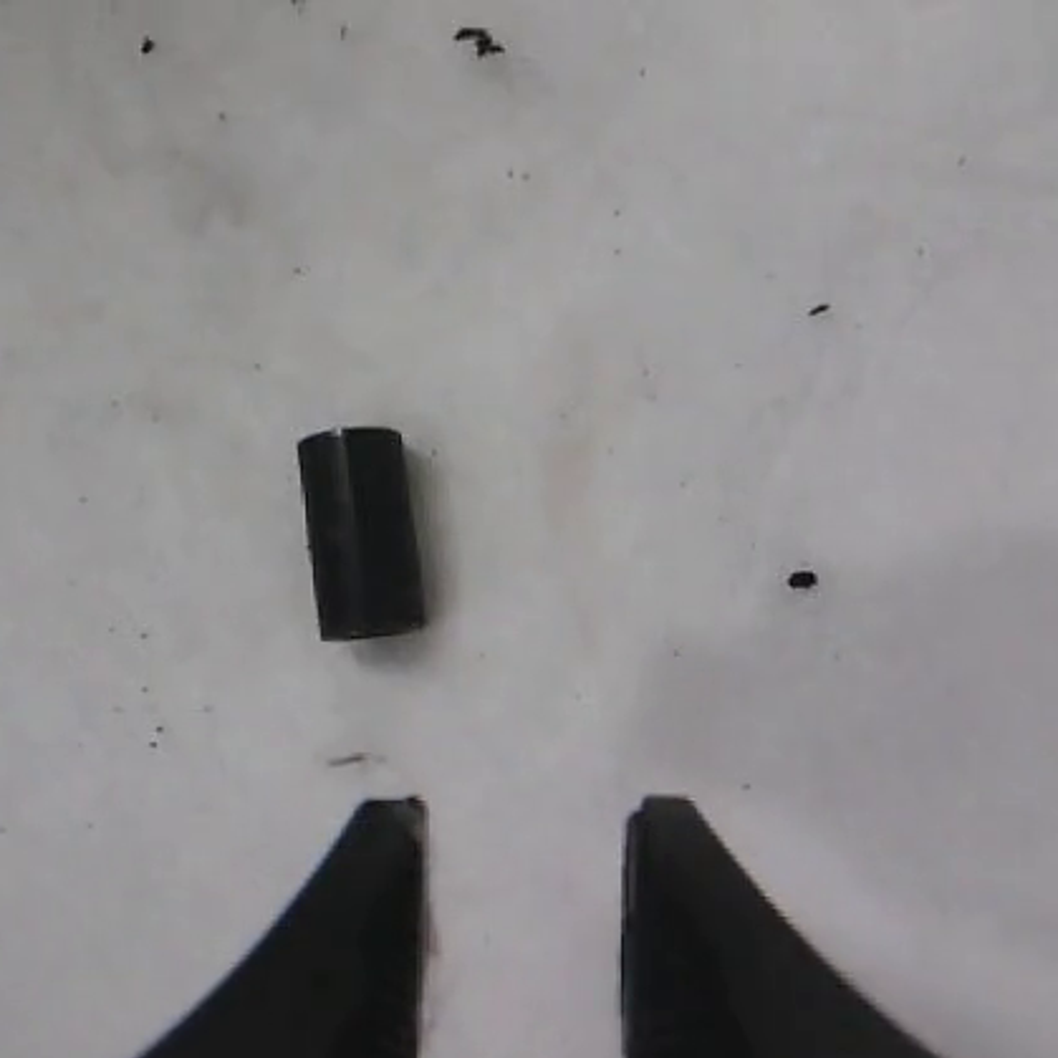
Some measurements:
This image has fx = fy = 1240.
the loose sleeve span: 3.5 centimeters.
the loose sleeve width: 1.7 centimeters.
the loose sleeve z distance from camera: 20.4 centimeters.
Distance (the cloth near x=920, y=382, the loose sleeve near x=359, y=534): 9.6 centimeters.
